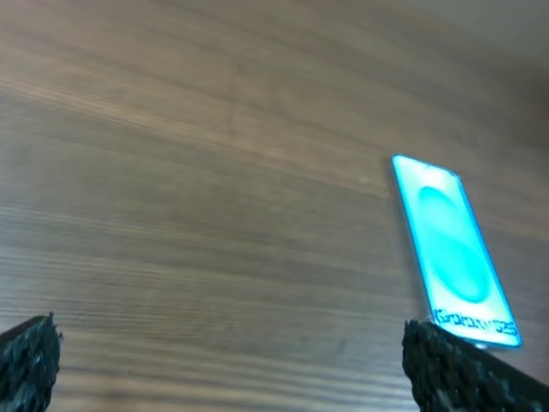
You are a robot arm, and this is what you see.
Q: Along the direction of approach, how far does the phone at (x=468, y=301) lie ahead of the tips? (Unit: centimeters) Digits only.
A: 11.7
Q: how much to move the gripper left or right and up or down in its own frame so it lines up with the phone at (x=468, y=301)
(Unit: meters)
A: right: 0.150 and down: 0.088
